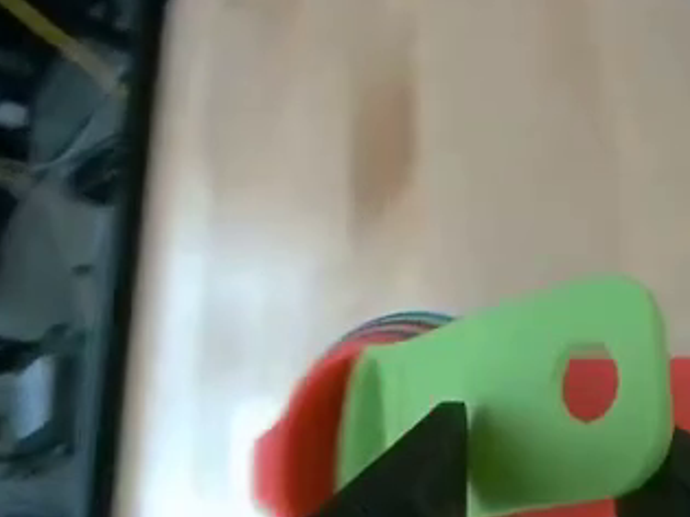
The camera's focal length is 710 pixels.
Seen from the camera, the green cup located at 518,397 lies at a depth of 0.102 m.
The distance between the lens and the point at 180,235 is 0.502 m.
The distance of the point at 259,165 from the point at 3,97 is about 4.082 m.
